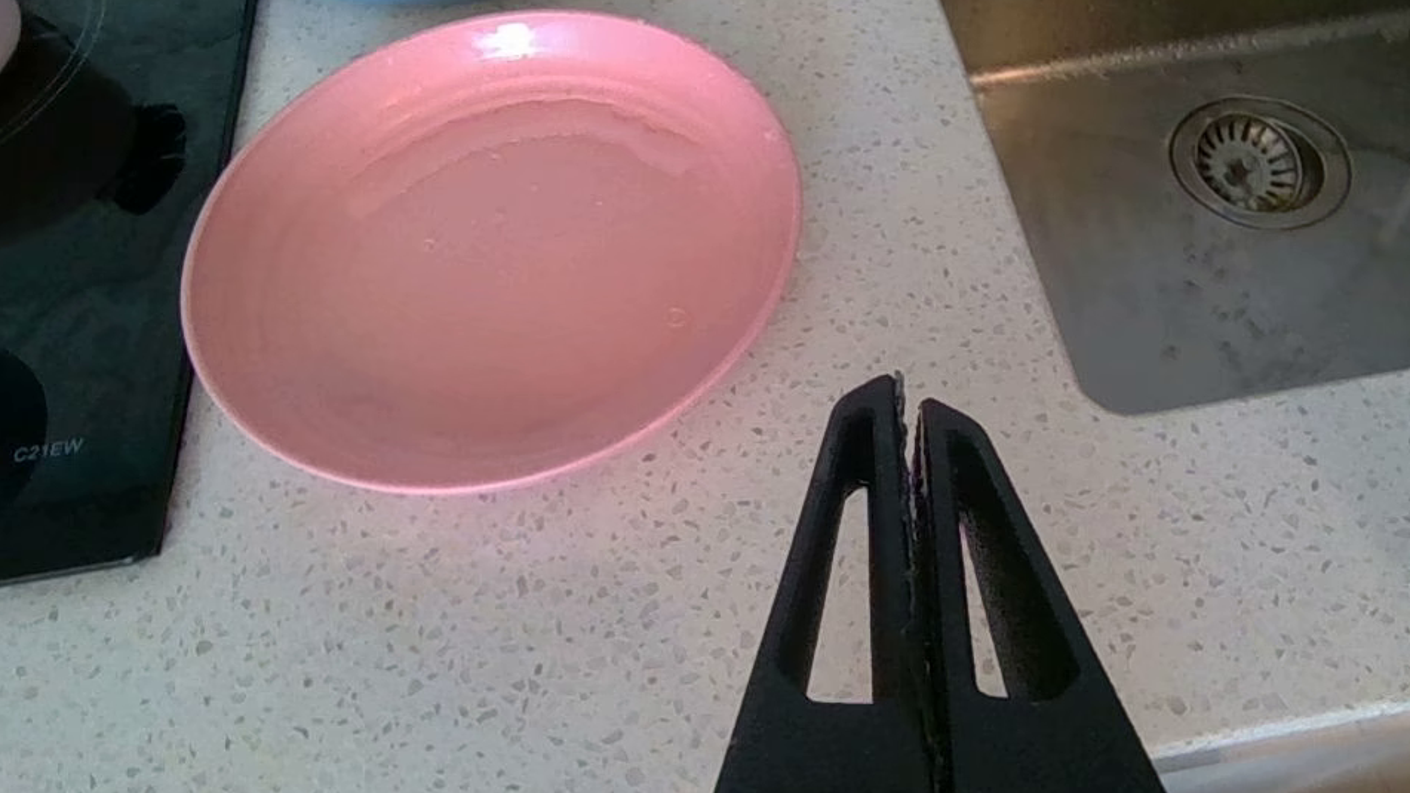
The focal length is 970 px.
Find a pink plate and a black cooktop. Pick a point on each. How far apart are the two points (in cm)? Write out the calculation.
Pink plate: pixel (492, 251), depth: about 34.3 cm
Black cooktop: pixel (20, 399), depth: about 32.4 cm
Offset in the image plane: about 16.5 cm
Depth offset = 34.3 - 32.4 = 1.9 cm
Distance = sqrt(offset in the image plane^2 + depth offset^2) = sqrt(16.5^2 + 1.9^2) = 16.6 cm
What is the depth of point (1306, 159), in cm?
62.6
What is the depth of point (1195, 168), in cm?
62.5
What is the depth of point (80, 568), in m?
0.292
